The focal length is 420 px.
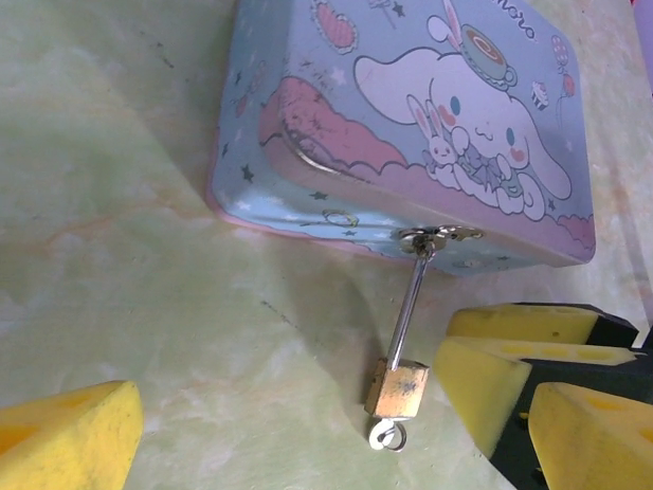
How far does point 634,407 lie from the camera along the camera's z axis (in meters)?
0.076

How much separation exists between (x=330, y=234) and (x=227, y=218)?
46 millimetres

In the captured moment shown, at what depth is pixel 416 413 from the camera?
0.657ft

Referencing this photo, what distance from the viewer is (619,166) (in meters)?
0.427

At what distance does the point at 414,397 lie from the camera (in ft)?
0.658

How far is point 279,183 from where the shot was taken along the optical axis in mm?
131

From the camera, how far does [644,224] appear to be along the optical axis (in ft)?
1.419

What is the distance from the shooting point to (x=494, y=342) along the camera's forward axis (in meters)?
0.151

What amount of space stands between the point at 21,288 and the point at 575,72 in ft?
0.892

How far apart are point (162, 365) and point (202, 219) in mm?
59

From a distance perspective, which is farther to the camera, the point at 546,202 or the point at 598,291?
the point at 598,291

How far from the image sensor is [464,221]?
0.495 ft

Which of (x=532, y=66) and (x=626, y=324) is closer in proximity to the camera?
(x=626, y=324)

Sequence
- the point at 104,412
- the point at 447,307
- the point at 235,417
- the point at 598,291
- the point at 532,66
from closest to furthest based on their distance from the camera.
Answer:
the point at 104,412 → the point at 235,417 → the point at 532,66 → the point at 447,307 → the point at 598,291

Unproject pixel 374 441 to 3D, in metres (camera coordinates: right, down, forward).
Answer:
(0.023, 0.093, 0.195)

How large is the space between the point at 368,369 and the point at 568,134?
0.503 feet

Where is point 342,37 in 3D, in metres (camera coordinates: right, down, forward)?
(0.005, -0.066, 0.132)

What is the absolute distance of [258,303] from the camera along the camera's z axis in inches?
7.03

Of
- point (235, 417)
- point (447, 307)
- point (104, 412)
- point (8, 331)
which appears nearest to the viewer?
point (104, 412)

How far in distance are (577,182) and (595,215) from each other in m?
0.212

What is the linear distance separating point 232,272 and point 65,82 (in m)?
0.094

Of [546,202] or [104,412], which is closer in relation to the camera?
[104,412]

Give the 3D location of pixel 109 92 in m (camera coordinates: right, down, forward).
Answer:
(-0.084, -0.059, 0.161)
